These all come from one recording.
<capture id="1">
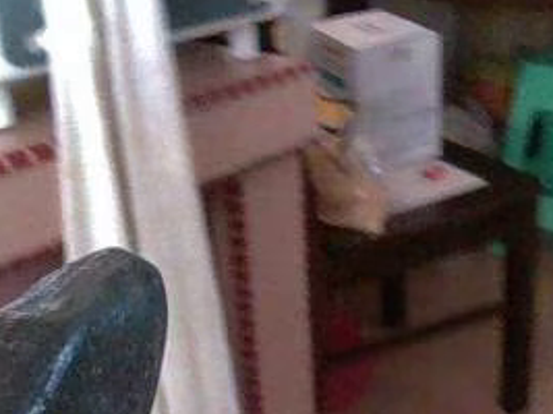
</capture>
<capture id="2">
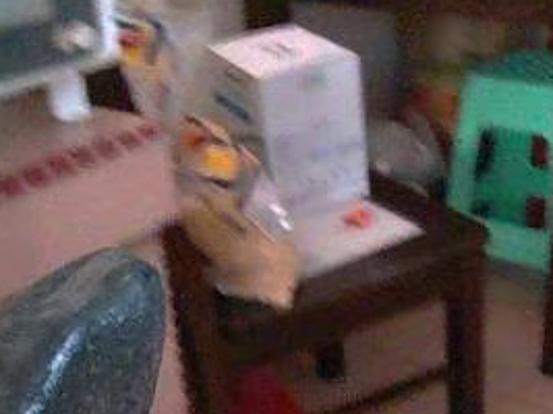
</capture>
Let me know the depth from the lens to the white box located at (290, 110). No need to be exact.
Somewhere near 38 inches.
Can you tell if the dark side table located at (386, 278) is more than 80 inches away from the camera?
no
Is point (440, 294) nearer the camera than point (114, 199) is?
no
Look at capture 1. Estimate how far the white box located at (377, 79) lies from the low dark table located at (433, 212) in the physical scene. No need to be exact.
Roughly 8 inches in a straight line.
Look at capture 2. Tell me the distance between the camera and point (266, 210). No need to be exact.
I'd say 35 inches.
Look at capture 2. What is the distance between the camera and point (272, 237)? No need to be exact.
Depth: 34 inches.
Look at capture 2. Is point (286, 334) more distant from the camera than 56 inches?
no
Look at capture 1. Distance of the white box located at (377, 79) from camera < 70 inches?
yes
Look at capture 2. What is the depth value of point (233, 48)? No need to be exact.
The camera is 40 inches from point (233, 48).
